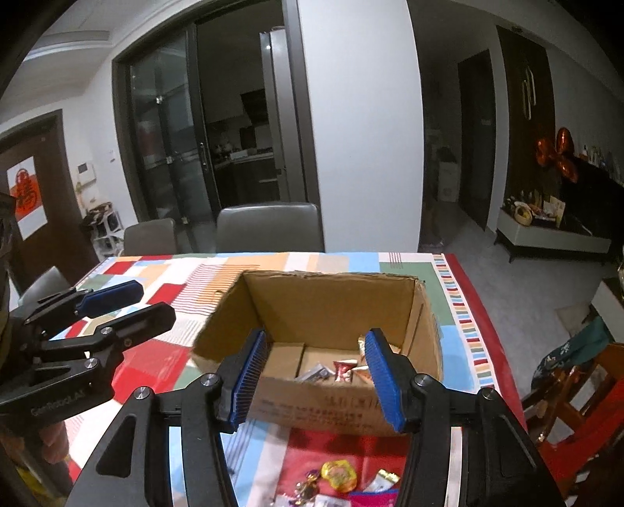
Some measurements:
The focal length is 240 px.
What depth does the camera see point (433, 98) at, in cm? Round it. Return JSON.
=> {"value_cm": 248}
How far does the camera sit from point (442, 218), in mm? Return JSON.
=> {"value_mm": 2534}
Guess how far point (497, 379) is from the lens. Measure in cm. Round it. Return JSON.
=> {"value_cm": 26}
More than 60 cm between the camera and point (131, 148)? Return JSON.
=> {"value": true}
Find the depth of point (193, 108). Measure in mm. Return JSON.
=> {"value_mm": 1159}
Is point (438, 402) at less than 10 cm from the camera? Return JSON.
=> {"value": true}
